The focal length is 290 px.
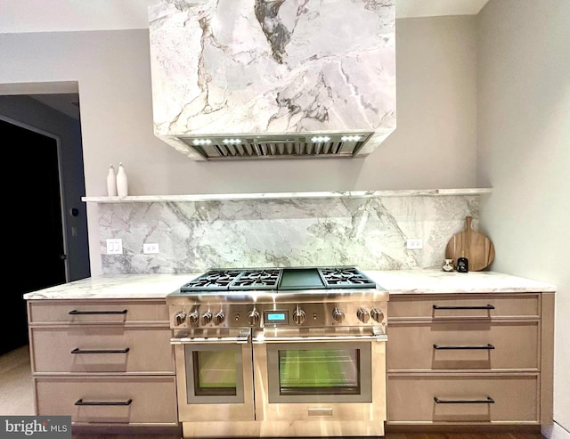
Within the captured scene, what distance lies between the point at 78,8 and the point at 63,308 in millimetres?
2053

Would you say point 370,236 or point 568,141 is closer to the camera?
point 568,141

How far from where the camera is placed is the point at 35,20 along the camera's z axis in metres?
2.16

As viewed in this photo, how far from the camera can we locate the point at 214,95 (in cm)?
164

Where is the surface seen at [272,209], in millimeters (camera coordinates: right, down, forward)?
(-103, -78, 2311)

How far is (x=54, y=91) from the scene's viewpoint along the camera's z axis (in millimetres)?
2486

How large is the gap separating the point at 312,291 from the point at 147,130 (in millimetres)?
1811

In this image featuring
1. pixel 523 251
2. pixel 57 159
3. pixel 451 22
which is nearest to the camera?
pixel 523 251

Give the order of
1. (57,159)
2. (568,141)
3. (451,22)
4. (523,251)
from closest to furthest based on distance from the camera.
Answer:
(568,141), (523,251), (451,22), (57,159)

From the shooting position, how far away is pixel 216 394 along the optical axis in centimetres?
173

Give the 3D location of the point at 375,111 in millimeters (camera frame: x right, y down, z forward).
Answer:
(500, -596, 1607)

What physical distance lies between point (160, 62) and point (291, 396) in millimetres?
2073

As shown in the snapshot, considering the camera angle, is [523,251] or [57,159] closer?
[523,251]

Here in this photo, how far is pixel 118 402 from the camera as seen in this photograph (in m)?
1.77

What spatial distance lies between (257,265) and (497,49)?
232 centimetres

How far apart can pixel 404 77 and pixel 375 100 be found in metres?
0.91

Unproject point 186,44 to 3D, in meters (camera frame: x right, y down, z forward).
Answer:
(-0.55, -0.98, 1.63)

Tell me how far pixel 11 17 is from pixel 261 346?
9.60ft

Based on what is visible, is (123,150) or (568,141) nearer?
(568,141)

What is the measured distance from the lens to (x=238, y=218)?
91.4 inches

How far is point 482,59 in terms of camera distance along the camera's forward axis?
7.17 feet

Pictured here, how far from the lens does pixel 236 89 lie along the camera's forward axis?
1638 millimetres

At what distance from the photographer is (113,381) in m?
1.78
